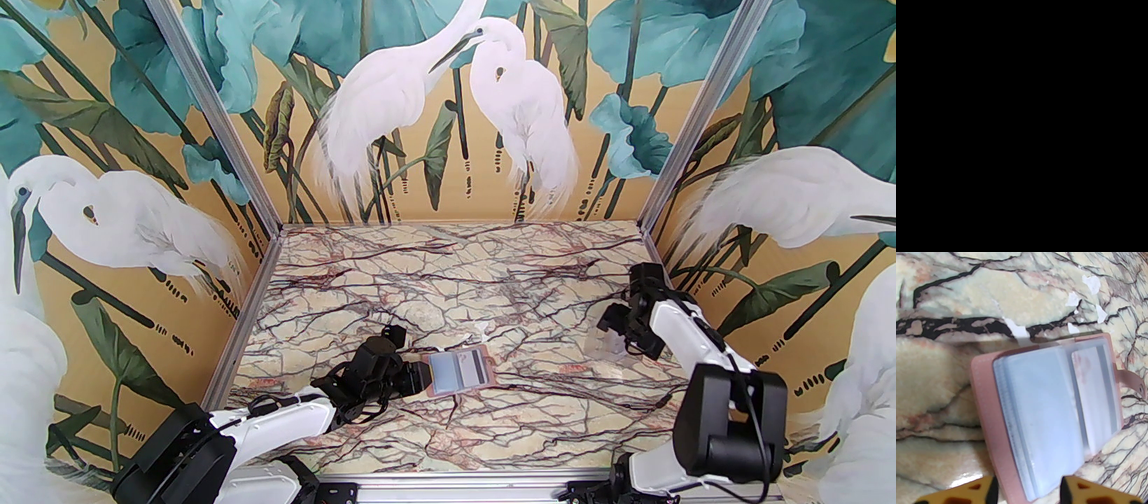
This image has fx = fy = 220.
sideways alignment to the whitish card at pixel 1091,387	Right: 6 centimetres
gripper advance to level with the whitish card at pixel 1091,387	9 centimetres
